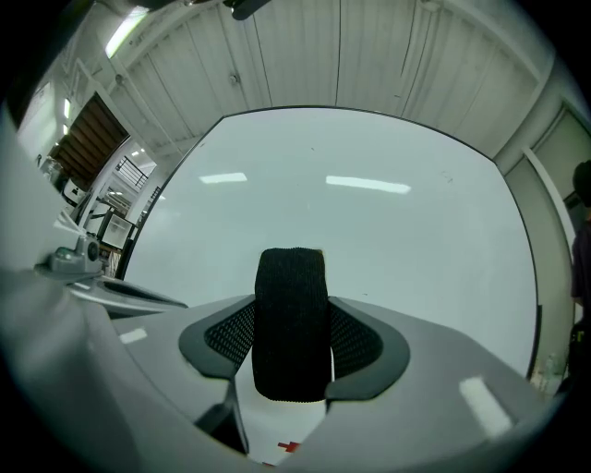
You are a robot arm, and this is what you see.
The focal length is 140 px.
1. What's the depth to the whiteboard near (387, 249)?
174 millimetres.
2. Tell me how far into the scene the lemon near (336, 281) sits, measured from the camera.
I don't see the lemon anywhere in the frame.
